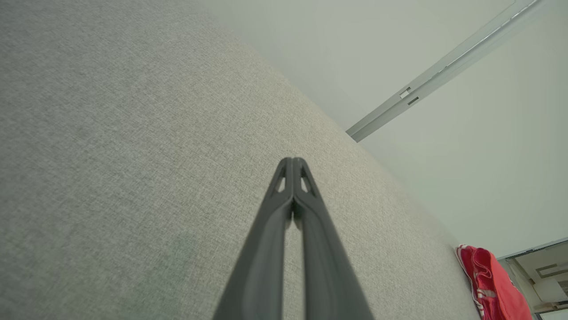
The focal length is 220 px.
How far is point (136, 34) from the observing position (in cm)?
21.6

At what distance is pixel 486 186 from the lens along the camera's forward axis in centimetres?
79.1

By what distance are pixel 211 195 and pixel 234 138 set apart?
69 millimetres

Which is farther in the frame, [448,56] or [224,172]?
[448,56]

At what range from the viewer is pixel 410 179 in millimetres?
853

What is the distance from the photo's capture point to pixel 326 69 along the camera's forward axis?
68.3 cm

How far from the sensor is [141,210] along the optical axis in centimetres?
13.9

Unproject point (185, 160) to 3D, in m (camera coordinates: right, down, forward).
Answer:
(-0.080, 0.006, 0.174)

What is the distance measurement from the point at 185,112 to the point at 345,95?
2.012ft

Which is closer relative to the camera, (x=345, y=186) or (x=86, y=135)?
(x=86, y=135)

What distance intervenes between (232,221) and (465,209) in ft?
3.511

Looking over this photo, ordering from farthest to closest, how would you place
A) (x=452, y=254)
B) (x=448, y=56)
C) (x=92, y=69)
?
(x=448, y=56)
(x=452, y=254)
(x=92, y=69)

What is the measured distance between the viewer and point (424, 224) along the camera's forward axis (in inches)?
17.37

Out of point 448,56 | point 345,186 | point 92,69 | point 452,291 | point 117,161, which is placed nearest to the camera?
point 117,161

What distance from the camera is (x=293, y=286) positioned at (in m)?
0.178

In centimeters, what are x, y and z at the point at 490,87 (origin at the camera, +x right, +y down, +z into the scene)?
(61.3, -19.4, 61.4)

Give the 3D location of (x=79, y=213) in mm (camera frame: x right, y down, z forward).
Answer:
(-118, 35, 119)

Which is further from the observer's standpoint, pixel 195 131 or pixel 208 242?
pixel 195 131

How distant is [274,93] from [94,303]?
292mm

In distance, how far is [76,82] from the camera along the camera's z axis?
0.152 metres

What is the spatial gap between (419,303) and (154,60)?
0.423 m

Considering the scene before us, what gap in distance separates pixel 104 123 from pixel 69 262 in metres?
0.091

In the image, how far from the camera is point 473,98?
0.642 m
